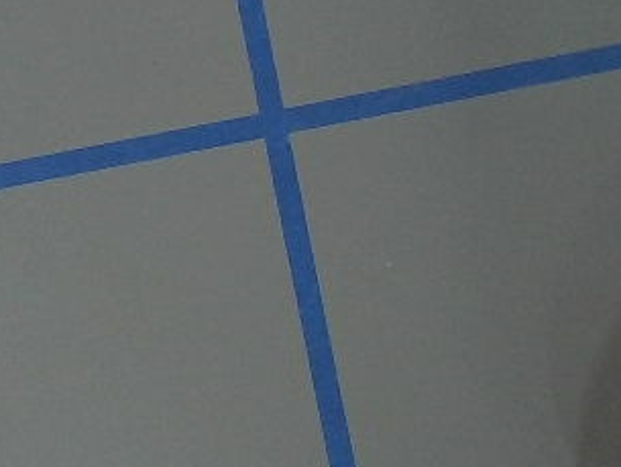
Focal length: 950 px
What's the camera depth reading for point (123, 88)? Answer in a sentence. From where the picture was taken, point (123, 88) is about 36.5cm away.
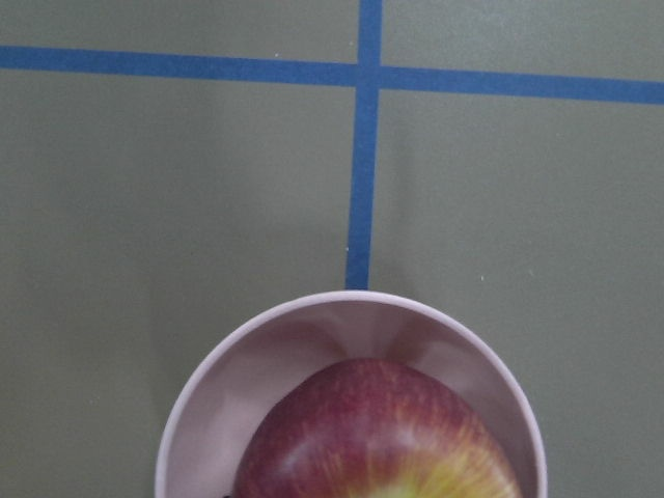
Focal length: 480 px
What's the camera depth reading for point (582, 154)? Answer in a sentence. From where the picture was taken, point (582, 154) is about 20.9cm away.
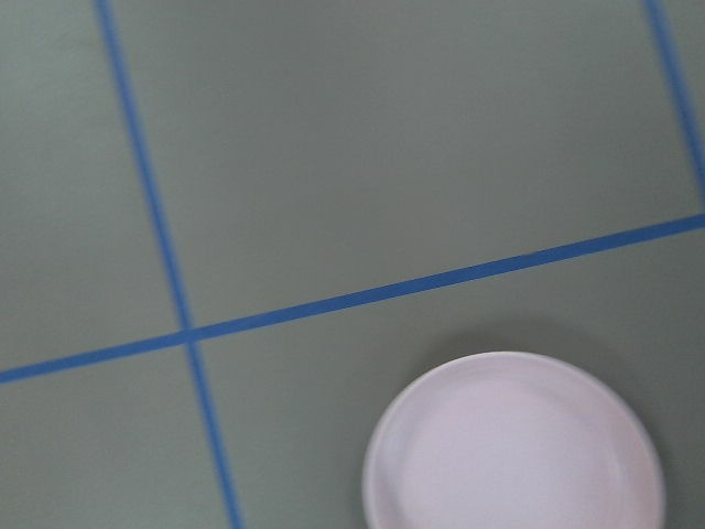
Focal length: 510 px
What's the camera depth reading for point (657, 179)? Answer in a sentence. From where the picture was taken, point (657, 179) is about 36.2cm away.
